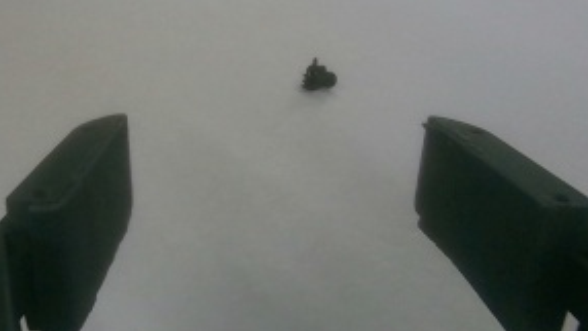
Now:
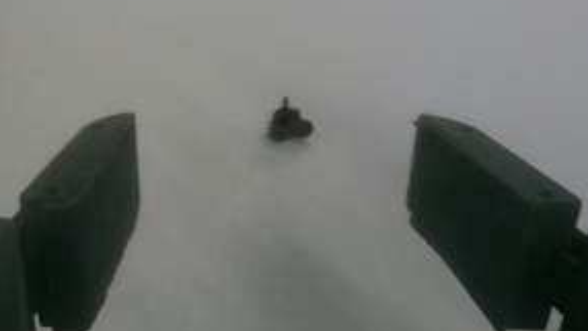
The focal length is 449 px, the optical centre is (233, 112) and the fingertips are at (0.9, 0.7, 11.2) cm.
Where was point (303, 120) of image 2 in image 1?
[329, 73]
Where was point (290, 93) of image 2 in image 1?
[317, 56]
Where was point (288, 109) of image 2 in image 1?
[317, 66]
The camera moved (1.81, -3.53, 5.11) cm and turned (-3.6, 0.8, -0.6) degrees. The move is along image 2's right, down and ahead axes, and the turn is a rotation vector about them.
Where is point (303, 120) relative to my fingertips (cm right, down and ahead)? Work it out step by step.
In image 1: (329, 73)
Lens distortion: small
With the camera's turn undone = (329, 73) rotated by (3.6, -0.8, 0.6) degrees = (324, 46)
Parallax in y = 46 - 120 = -74 px
Pixels from centre = 46 - 112 = -66 px
Depth = (focal length * move down - pixels from centre * move ahead) / parallax = (449 * (-3.53) - (-66) * 5.11) / (-74) = (-1584.97 - (-337.26)) / (-74) = -1247.71 / (-74) = 16.9 cm
Right of the camera = (x - centre x) * depth / focal length = (303 - 233) * 16.9 / 449 = 2.6 cm
Down from the camera = (y - centre y) * depth / focal length = (120 - 112) * 16.9 / 449 = 0.3 cm
From the fingertips = (right, down, depth) - fingertips = (2.6, 0.3, 16.9) - (0.9, 0.7, 11.2) = (1.7, -0.4, 5.7) cm
Is that point where the fingertips would close? no
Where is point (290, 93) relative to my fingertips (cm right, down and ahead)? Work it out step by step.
In image 1: (317, 56)
Lens distortion: small
With the camera's turn undone = (317, 56) rotated by (3.6, -0.8, 0.6) degrees = (312, 28)
Parallax in y = 28 - 93 = -65 px
Pixels from centre = 28 - 112 = -84 px
Depth = (focal length * move down - pixels from centre * move ahead) / parallax = (449 * (-3.53) - (-84) * 5.11) / (-65) = (-1584.97 - (-429.24)) / (-65) = -1155.73 / (-65) = 17.8 cm
Right of the camera = (x - centre x) * depth / focal length = (290 - 233) * 17.8 / 449 = 2.3 cm
Down from the camera = (y - centre y) * depth / focal length = (93 - 112) * 17.8 / 449 = -0.8 cm
From the fingertips = (right, down, depth) - fingertips = (2.3, -0.8, 17.8) - (0.9, 0.7, 11.2) = (1.4, -1.5, 6.6) cm
Is that point where the fingertips would close? no
